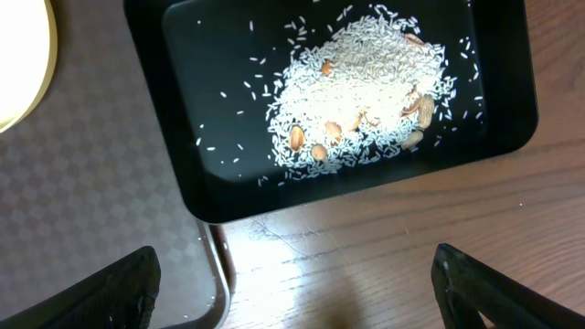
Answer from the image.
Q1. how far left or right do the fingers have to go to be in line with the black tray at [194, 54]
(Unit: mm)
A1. 80 millimetres left.

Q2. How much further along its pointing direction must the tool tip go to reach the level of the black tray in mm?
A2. Approximately 187 millimetres.

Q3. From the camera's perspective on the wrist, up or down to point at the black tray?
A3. Up.

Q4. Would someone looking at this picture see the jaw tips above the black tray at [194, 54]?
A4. No.

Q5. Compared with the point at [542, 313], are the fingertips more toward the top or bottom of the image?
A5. Top.

